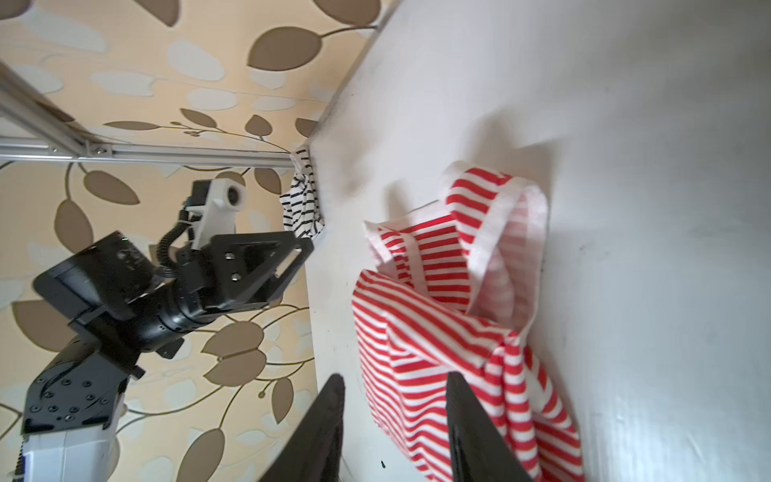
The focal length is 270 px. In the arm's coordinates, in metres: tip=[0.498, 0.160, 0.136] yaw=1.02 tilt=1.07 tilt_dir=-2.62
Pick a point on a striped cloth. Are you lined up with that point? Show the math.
Striped cloth: at (448, 265)
Spot straight below the gripper: (507, 343)
Gap right in the picture ≈ -0.089 m
Gap up in the picture ≈ 0.021 m
Picture right, in the arm's axes = (cos(yaw), sin(yaw)) = (cos(1.02), sin(1.02)) = (0.523, 0.852)
Picture up, in the arm's axes = (-sin(yaw), cos(yaw)) = (-0.852, 0.523)
Move = gap right × picture right + gap up × picture up = -0.089 × (0.523, 0.852) + 0.021 × (-0.852, 0.523) = (-0.064, -0.065) m
New position = tip + move = (0.498, 0.160) + (-0.064, -0.065) = (0.434, 0.095) m
Distance to move = √((-0.064)² + (-0.065)²) = 0.091 m
Lined up (within 0.02 m)? 0.091 ≥ 0.02, so no
